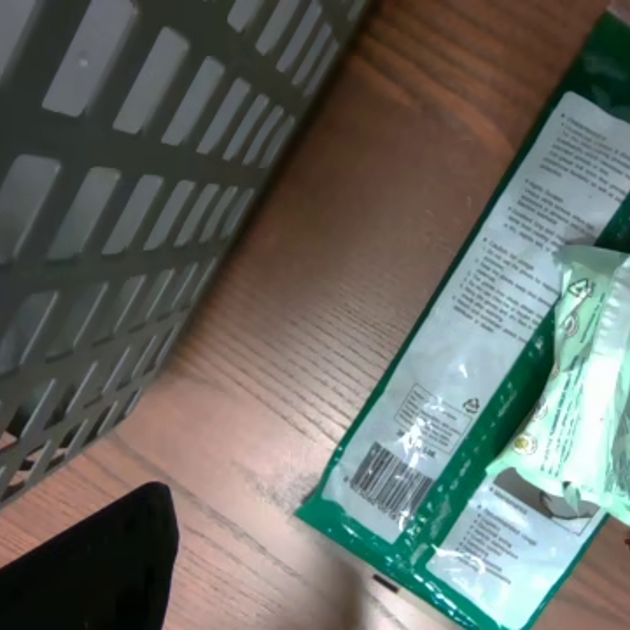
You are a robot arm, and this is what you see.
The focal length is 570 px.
Operator: From the camera's point of view, which way should the gripper move to get away from the green packet located at x=580, y=454, right or left?
Robot: left
Operator: To approach the green packet located at x=580, y=454 from its side facing toward the gripper, should you come in from the left or right, in the camera's view?
Robot: left
